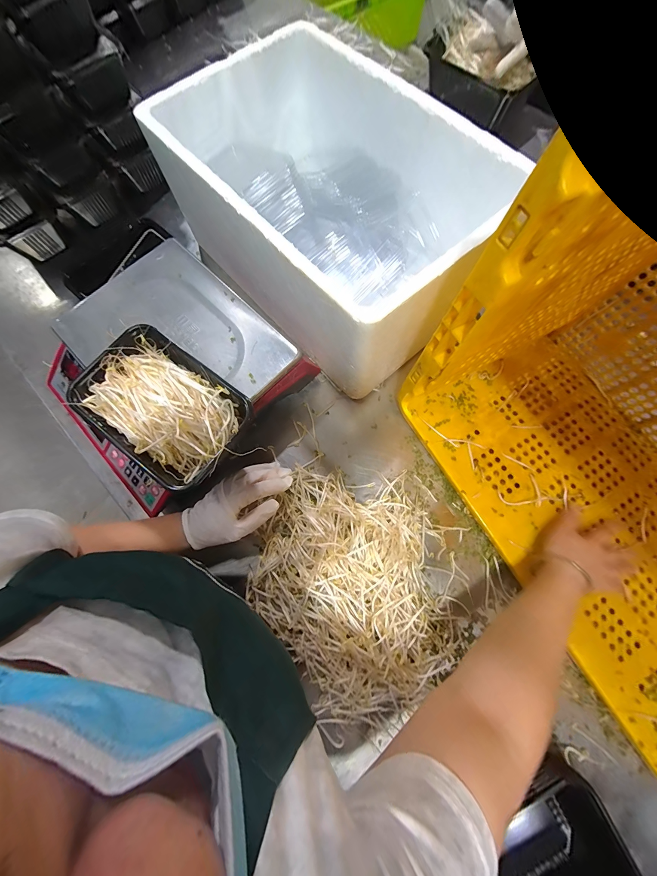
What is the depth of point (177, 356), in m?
0.300
